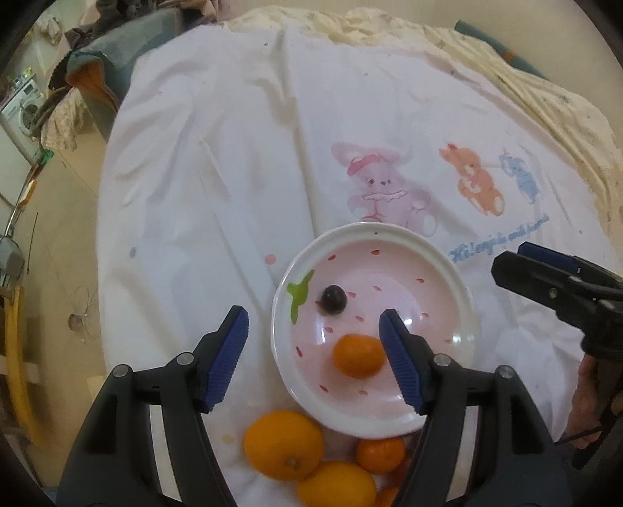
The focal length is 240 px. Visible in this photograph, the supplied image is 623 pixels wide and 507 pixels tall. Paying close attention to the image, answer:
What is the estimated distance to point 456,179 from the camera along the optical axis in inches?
11.44

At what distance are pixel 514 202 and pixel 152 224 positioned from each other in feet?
1.654

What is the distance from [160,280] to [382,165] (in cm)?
28.4

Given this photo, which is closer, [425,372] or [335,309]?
[425,372]

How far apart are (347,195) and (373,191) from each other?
3.4cm

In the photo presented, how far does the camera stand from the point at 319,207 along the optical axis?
0.811 ft

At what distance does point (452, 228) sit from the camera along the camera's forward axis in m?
0.257

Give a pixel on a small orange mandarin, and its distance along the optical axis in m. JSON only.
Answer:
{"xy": [358, 356], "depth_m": 0.168}

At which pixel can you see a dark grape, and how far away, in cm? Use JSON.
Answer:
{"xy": [334, 299], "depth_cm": 20.7}

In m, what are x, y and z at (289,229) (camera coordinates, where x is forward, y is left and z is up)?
(0.235, 0.024, 0.021)

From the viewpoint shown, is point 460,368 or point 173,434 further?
point 460,368

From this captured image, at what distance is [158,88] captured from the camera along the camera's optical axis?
0.805ft

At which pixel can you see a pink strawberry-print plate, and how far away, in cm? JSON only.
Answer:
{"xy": [448, 296], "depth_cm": 22.0}

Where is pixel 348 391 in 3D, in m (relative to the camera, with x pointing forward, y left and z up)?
(0.180, -0.031, -0.121)

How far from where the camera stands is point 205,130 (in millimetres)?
274

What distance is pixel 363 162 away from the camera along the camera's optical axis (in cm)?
28.9

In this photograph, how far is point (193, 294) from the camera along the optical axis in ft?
0.611

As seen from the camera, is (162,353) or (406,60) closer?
(162,353)

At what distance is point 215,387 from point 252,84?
428 millimetres

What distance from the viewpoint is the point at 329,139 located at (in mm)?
301

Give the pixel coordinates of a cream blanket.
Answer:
(545,90)
